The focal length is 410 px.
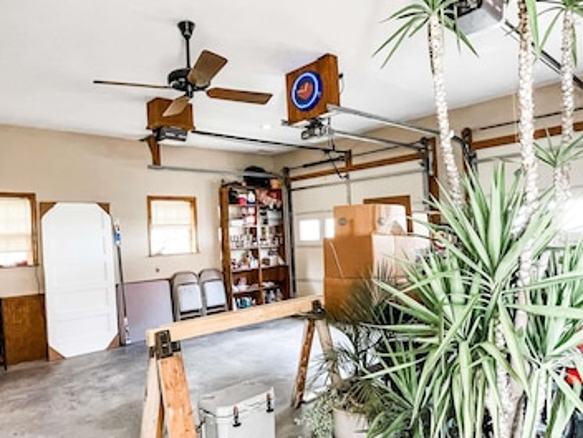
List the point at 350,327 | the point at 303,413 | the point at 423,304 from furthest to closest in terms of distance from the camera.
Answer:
1. the point at 303,413
2. the point at 350,327
3. the point at 423,304

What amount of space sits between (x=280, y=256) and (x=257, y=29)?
18.5ft

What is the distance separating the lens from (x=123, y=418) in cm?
351

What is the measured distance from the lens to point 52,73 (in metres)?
3.83

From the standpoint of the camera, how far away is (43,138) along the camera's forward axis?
569 centimetres

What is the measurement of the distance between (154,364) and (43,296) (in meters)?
4.10

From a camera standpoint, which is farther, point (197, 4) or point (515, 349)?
point (197, 4)

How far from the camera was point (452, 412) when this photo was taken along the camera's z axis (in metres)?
2.02

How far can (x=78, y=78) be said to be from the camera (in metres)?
3.99

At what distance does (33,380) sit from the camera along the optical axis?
465cm

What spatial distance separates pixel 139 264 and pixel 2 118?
2.88m

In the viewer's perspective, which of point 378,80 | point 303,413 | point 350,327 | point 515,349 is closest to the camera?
point 515,349

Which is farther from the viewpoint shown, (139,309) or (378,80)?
(139,309)

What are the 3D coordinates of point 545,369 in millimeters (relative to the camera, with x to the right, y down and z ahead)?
(906, 544, 1523)

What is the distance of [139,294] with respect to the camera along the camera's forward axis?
257 inches

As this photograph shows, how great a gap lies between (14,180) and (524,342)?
620 cm

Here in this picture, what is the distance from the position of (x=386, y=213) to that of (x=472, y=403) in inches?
81.3

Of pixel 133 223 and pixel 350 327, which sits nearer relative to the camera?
pixel 350 327

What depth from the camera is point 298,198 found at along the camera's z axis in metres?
8.36

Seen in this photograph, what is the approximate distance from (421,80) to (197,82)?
2.73 meters

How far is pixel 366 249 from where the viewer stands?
3249 mm

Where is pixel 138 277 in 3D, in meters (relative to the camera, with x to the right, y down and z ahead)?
(-2.60, 0.99, 6.58)

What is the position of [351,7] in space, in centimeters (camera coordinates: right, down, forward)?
(42, -154, 304)
